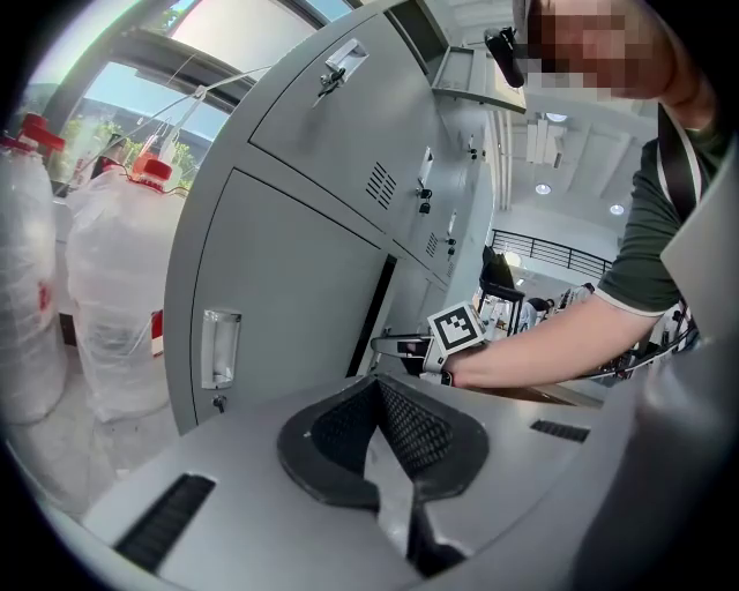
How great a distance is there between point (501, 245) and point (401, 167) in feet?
22.126

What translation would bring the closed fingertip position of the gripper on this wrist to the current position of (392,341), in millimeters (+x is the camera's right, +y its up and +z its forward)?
(27, -32, 191)

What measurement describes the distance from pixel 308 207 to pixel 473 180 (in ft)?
2.872

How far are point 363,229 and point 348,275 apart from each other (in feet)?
0.270

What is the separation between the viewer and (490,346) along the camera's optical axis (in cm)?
24.7

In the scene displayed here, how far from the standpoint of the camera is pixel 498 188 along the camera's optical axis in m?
4.181

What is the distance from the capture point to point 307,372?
0.282 metres

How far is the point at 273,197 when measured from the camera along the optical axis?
16.4cm

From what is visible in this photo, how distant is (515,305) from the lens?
1.193 m

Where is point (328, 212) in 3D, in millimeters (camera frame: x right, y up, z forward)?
(-60, 111, 224)

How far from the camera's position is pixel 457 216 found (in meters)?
0.624

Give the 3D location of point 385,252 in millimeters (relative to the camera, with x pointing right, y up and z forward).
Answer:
(26, 83, 346)

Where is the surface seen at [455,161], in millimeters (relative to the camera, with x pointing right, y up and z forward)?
(287, 456, 482)

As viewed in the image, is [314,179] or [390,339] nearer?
[314,179]

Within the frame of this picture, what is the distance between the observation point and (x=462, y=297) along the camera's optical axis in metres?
0.984

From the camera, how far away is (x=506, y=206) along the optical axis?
14.657ft

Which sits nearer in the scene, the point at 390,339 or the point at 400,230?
the point at 390,339

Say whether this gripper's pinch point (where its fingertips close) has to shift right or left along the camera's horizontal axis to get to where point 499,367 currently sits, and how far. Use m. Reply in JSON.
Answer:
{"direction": "right", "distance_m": 0.195}

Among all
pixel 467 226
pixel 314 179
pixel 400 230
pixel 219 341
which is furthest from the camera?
pixel 467 226

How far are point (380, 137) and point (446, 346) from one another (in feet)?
1.179

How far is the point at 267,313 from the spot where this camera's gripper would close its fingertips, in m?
0.170

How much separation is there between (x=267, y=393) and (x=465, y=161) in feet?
3.089

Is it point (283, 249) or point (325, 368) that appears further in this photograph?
point (325, 368)

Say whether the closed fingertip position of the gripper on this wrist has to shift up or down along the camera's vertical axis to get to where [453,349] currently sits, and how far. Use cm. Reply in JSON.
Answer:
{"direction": "down", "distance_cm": 3.0}

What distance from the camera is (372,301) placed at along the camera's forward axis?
1.196 feet

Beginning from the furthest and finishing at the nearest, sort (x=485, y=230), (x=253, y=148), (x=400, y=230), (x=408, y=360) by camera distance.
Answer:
(x=485, y=230) → (x=400, y=230) → (x=408, y=360) → (x=253, y=148)

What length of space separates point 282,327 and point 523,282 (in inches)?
288.69
